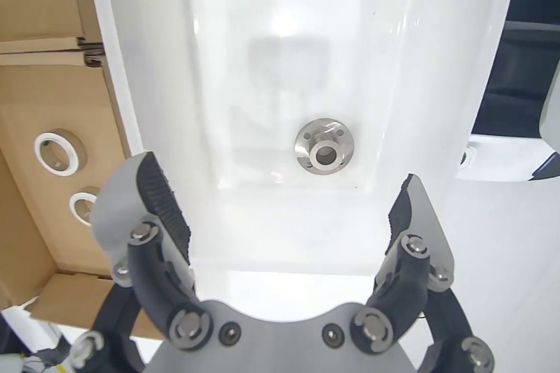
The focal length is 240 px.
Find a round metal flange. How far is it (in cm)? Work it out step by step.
Location: (324, 144)
Opposite edges: (294, 146), (353, 146)
Apparent size = 353 - 294 = 59 px
Actual size ≈ 5.6 cm
Distance from the camera = focal length × actual size / apparent size = 240 × 5.6 / 59 = 22.8 cm
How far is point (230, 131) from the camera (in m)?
0.235
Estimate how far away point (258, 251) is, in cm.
30.1
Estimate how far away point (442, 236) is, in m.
0.087
